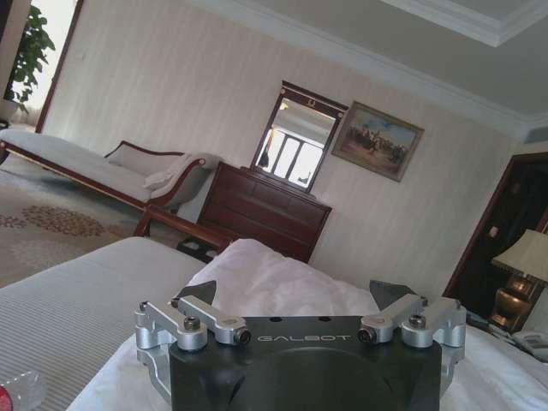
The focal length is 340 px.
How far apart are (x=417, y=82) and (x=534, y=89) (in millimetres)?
1011

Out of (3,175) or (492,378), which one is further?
(3,175)

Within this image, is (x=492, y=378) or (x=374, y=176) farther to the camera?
(x=374, y=176)

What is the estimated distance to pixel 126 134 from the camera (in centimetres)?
369.0

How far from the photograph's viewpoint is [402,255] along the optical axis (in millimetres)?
3675

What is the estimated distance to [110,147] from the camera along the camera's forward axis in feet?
12.178

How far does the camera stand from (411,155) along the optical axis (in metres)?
3.568

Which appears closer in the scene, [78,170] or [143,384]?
[143,384]

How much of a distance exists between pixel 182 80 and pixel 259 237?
1.889m

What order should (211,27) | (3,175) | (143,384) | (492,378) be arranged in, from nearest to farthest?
(143,384) < (492,378) < (3,175) < (211,27)

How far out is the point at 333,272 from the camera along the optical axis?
12.223ft

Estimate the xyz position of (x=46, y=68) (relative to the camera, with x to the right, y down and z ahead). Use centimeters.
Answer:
(-313.6, -192.6, 457.7)

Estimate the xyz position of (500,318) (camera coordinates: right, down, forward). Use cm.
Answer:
(161.2, 78.6, 240.6)

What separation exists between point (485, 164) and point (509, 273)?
3.755 ft

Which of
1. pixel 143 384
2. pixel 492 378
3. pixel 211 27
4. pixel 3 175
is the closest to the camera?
pixel 143 384

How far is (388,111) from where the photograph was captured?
3539mm

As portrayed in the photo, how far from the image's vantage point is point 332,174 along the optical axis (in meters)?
3.632

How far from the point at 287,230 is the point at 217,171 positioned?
0.879 m

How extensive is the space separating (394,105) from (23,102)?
493.6 centimetres

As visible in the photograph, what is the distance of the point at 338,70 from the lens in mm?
3523

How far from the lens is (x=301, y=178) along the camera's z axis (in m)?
3.621

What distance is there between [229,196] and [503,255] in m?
2.286

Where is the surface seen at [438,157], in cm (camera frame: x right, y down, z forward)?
(172.3, -55.6, 355.9)
